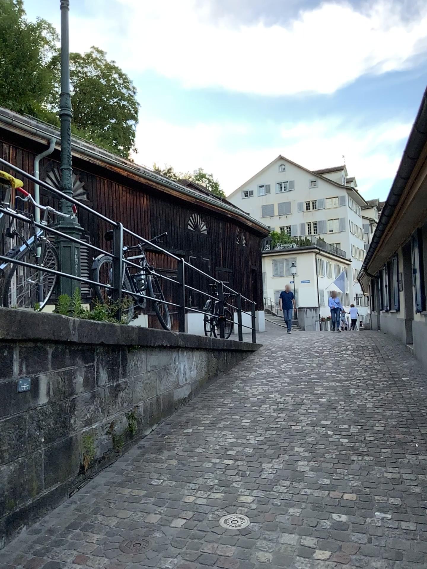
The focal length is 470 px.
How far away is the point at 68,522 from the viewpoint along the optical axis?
2.90 m

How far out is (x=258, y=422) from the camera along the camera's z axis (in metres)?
4.80

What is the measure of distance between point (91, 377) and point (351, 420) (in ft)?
8.62

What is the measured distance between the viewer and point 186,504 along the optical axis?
122 inches

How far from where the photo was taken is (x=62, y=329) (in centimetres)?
316

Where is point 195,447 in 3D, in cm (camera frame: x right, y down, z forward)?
(-15, 148, 416)

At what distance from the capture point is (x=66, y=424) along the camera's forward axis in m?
3.34

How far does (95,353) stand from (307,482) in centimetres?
185

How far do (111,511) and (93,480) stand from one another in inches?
21.1

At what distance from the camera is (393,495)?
3119 millimetres

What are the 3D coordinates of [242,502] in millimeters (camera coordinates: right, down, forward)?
(195, 1464, 3096)

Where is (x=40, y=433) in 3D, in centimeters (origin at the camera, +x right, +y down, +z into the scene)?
(-110, 99, 304)

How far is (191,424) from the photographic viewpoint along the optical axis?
4828mm

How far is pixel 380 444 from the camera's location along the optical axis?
13.2 ft

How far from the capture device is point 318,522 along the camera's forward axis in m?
2.82
